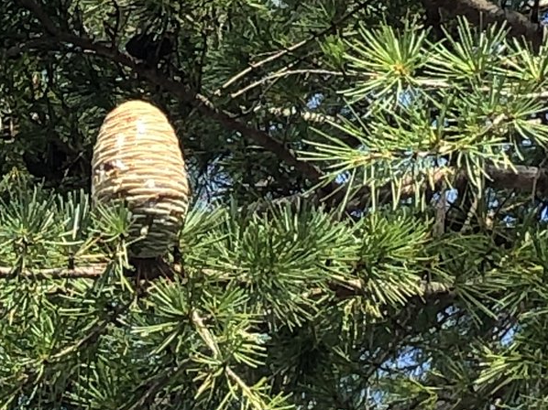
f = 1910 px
### What's the upright pine cone @ (142, 176)'s width?
Options: 16.8 centimetres | 29.0 centimetres | 5.6 centimetres | 9.7 centimetres
5.6 centimetres

### If you measured the upright pine cone @ (142, 176) with a tape, what would you get along its longest side?
Options: 16.4 centimetres | 9.3 centimetres
9.3 centimetres

### how far away is the upright pine cone @ (142, 176) from the camera in this shot
Options: 110.2 centimetres | 38.4 centimetres | 77.6 centimetres | 54.6 centimetres
110.2 centimetres

